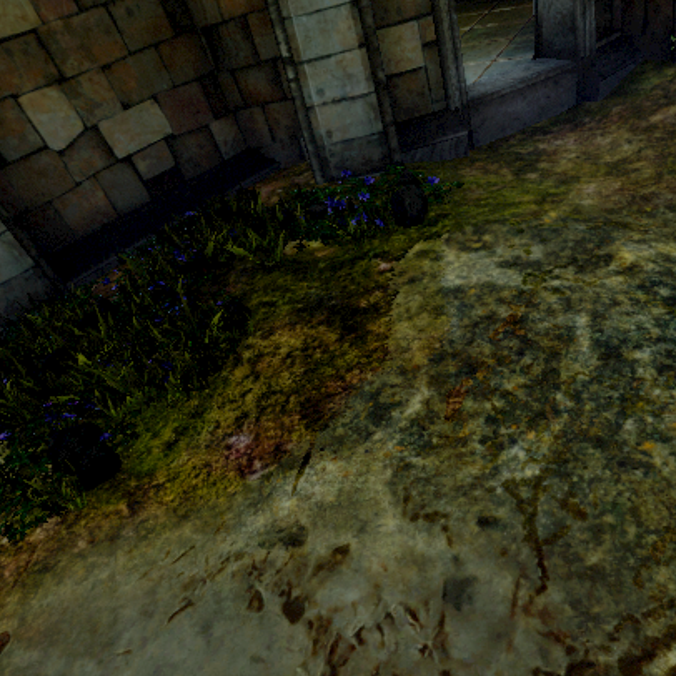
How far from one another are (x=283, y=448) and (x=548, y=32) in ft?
21.8

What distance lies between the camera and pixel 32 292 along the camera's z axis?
222 inches

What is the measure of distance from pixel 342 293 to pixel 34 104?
373cm

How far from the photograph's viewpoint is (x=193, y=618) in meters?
2.56

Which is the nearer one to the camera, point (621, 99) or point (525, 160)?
point (525, 160)

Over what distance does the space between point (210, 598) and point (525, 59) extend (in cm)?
862

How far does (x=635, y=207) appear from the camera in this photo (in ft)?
15.0

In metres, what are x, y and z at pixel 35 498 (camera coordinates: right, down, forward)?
(-1.81, 1.00, 3.39)

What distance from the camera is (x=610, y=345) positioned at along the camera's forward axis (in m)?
3.14

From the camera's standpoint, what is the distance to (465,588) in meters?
2.26

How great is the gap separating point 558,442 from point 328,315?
6.87ft

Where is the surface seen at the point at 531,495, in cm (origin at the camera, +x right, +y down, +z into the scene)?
(98, 80, 252)

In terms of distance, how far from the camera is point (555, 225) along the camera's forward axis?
4.48m

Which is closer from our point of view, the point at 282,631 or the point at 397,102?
the point at 282,631

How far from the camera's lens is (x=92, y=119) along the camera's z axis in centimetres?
608

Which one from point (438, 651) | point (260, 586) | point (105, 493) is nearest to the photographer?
point (438, 651)

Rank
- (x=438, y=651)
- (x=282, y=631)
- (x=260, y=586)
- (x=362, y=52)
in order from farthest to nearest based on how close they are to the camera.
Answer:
(x=362, y=52) > (x=260, y=586) > (x=282, y=631) > (x=438, y=651)

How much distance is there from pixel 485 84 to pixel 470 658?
6869 millimetres

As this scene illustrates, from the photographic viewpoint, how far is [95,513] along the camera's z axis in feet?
10.8

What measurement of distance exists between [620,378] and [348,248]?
2.75 metres

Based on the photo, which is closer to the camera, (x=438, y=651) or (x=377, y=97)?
(x=438, y=651)

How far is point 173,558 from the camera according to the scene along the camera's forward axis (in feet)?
9.43

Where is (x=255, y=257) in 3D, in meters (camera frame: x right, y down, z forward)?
(-0.75, -0.74, 5.34)
